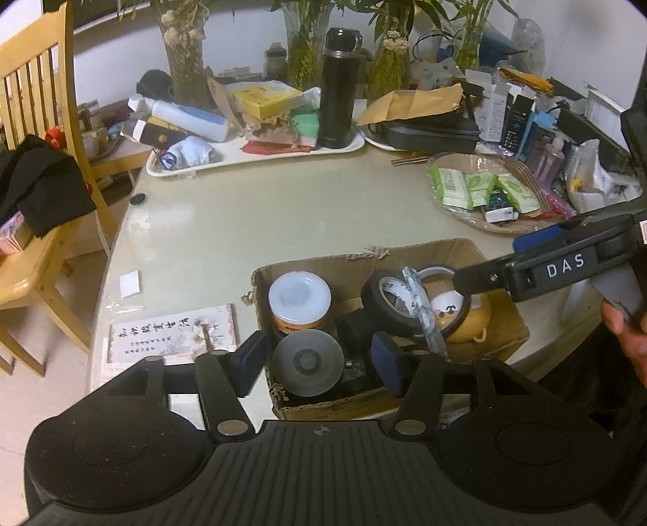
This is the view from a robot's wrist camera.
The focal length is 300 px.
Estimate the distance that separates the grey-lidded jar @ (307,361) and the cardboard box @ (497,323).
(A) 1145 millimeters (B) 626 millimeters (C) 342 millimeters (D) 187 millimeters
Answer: D
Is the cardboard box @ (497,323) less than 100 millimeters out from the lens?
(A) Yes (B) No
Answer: B
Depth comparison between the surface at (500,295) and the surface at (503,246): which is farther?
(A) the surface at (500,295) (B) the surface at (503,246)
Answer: B
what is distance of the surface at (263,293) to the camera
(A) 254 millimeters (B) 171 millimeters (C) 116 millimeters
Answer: A
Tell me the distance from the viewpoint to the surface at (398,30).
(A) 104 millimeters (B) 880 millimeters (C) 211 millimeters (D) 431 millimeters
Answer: D
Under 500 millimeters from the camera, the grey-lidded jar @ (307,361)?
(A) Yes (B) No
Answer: A
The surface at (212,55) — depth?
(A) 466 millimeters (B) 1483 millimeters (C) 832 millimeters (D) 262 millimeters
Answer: C
